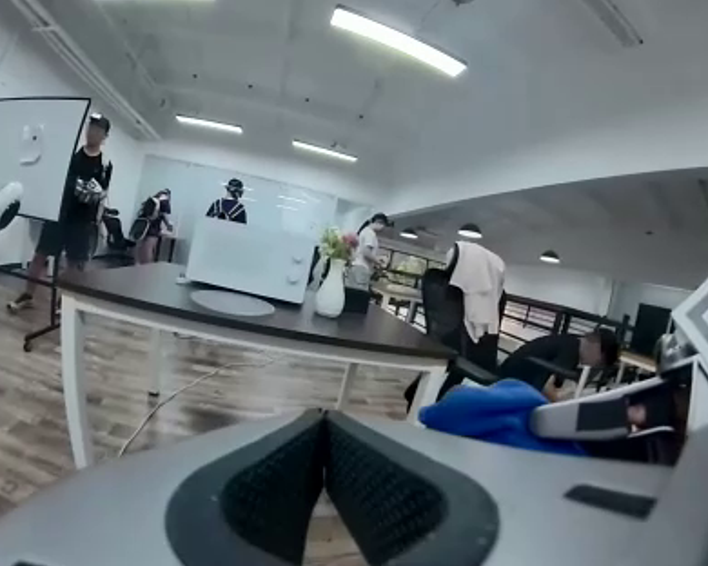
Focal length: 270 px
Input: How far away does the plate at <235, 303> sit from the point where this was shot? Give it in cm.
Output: 77
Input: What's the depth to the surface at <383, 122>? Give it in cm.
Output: 469
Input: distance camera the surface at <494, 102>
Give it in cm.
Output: 303
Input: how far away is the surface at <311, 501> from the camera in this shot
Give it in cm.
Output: 10
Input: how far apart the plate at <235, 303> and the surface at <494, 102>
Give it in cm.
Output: 398
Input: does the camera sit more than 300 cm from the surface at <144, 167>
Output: yes
